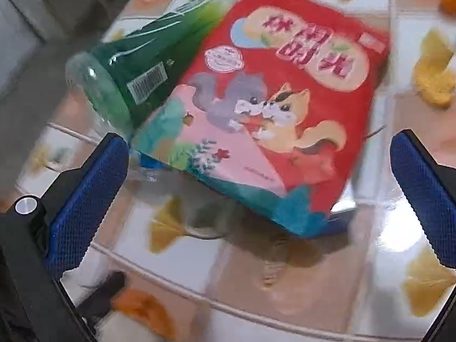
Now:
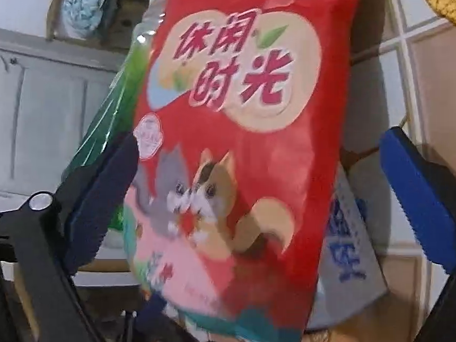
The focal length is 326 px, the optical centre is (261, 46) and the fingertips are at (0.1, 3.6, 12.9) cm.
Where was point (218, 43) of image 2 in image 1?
[301, 33]
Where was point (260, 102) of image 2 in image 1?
[331, 74]
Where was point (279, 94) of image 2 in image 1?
[344, 76]
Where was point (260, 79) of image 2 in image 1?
[332, 64]
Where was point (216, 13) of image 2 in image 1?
[298, 18]
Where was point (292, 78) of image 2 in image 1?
[352, 72]
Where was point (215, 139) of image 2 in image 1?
[295, 80]
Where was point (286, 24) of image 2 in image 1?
[349, 47]
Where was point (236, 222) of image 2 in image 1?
[303, 130]
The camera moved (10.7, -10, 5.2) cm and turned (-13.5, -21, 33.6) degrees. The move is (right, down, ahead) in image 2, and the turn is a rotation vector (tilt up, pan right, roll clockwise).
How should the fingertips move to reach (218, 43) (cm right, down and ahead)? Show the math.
Match in image 1: (301, 33)
Lens distortion: small
Without the rotation = (301, 33) rotated by (13.5, 21, -33.6) degrees = (391, -111)
Parallax in x = 391 − 218 = 173 px
Pixels from centre = 391 − 261 = 130 px
Depth = (focal length × move right − pixels from centre × move ahead) ÷ parallax = (326 × 10.7 − 130 × 5.2) ÷ 173 = (3488.2 − 676) ÷ 173 = 2812.2 ÷ 173 = 16.3 cm
Right of the camera = (x − centre x) × depth ÷ focal length = (218 − 261) × 16.3 ÷ 326 = -2.1 cm
Down from the camera = (y − centre y) × depth ÷ focal length = (43 − 46) × 16.3 ÷ 326 = -0.2 cm
From the fingertips = (right, down, depth) − fingertips = (-2.1, -0.2, 16.3) − (0.1, 3.6, 12.9) = (-2.2, -3.8, 3.4) cm
Is that point where the fingertips would close? no
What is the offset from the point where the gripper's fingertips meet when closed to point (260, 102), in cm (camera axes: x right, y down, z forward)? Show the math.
Match in image 1: (331, 74)
Lens distortion: small
Without the rotation = (331, 74) rotated by (13.5, 21, -33.6) degrees = (450, -93)
Parallax in y = -93 − 102 = -195 px
Pixels from centre = -93 − 46 = -139 px
Depth = (focal length × move down − pixels from centre × move ahead) ÷ parallax = (326 × (-10) − (-139) × 5.2) ÷ (-195) = (-3260 − (-722.8)) ÷ (-195) = -2537.2 ÷ (-195) = 13.0 cm
Right of the camera = (x − centre x) × depth ÷ focal length = (260 − 261) × 13.0 ÷ 326 = 0.0 cm
Down from the camera = (y − centre y) × depth ÷ focal length = (102 − 46) × 13.0 ÷ 326 = 2.2 cm
From the fingertips = (right, down, depth) − fingertips = (0.0, 2.2, 13.0) − (0.1, 3.6, 12.9) = (-0.1, -1.4, 0.1) cm
Is that point where the fingertips would close? maybe
